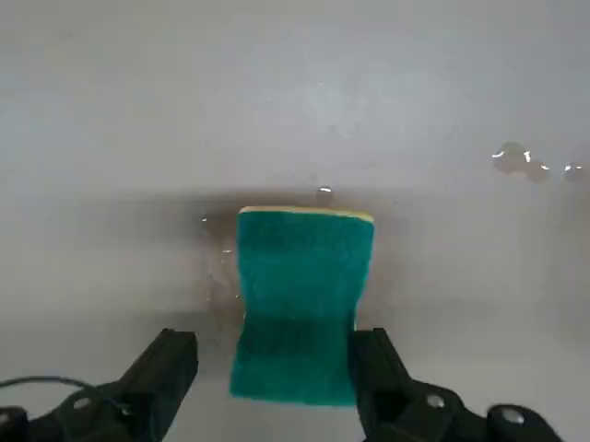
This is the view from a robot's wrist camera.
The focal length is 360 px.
Need the closer of the sponge near <300, 303> and point <59, 248> to the camera.
=> the sponge near <300, 303>
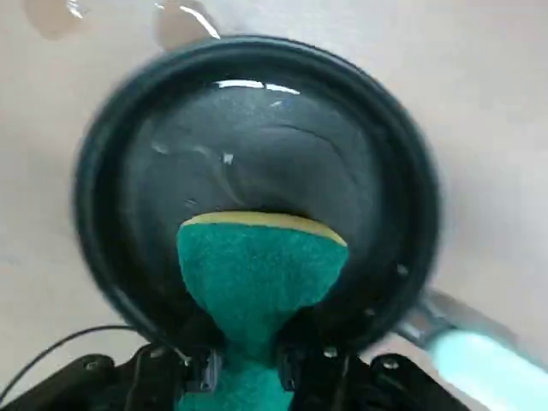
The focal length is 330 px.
Need the closer of the sponge near <258, 274> and the black pan near <258, 171> to the camera.
=> the sponge
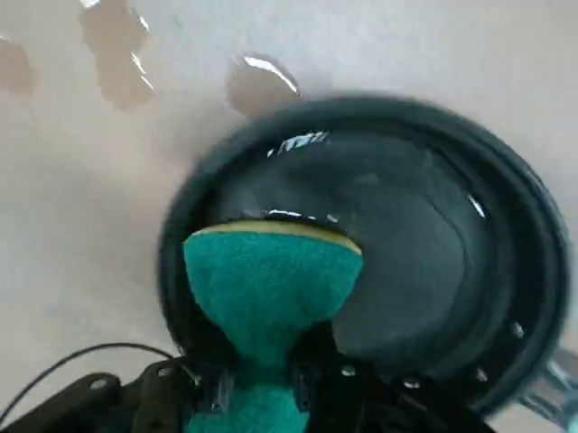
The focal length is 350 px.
Need the closer of the green sponge near <275, 280> and the black pan near <397, 244> to the camera.
=> the green sponge
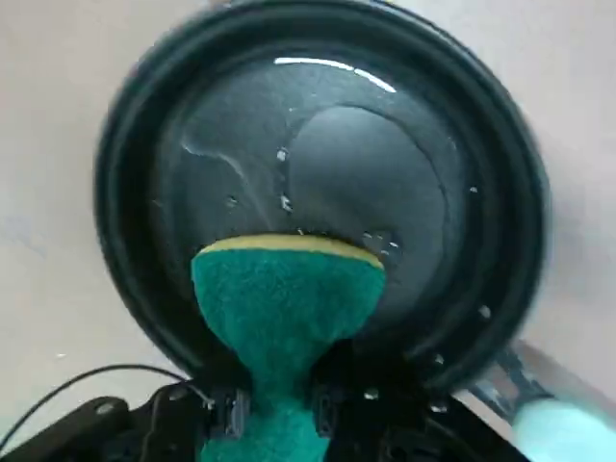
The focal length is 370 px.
Need the closer of the black frying pan near <366, 182> and the green-and-yellow sponge near <279, 298> to the camera.
=> the green-and-yellow sponge
